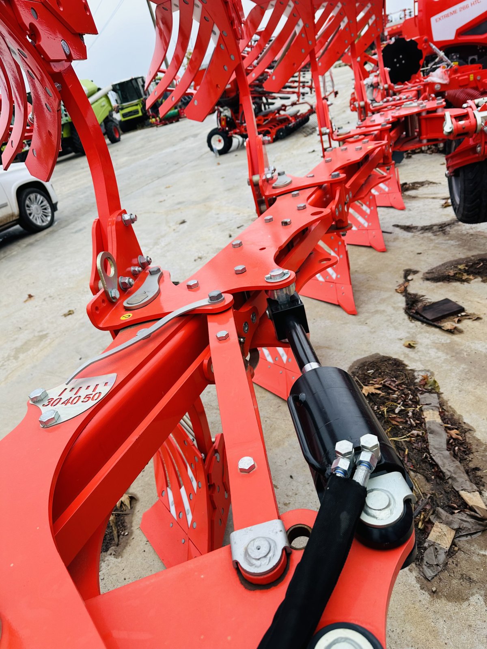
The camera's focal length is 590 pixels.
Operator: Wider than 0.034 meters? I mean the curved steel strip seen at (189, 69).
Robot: Yes
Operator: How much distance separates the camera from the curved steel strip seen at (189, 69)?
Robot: 3744 millimeters
